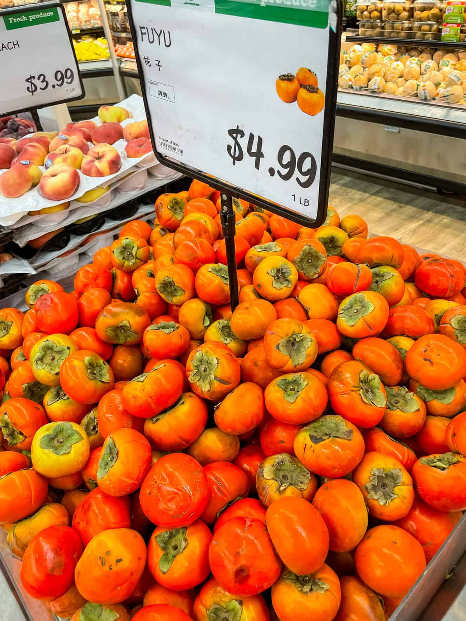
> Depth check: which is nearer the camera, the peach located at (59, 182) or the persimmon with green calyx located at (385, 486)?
persimmon with green calyx
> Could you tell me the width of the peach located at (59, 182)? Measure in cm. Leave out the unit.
7.3
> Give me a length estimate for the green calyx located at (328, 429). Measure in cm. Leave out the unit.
4.9
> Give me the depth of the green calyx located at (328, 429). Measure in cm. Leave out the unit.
58.0
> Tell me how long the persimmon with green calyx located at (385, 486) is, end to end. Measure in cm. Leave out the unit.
7.1
